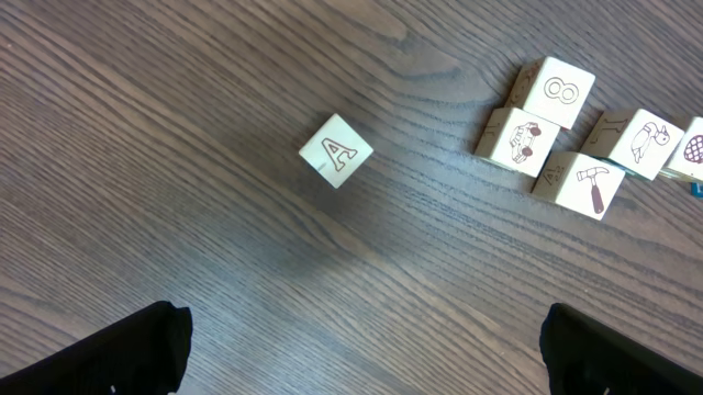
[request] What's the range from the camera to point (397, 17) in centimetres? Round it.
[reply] Measured from the camera, point (397, 17) is 21 centimeters away.
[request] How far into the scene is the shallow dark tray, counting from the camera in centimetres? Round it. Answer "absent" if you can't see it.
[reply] absent
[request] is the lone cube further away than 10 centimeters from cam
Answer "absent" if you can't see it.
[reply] yes
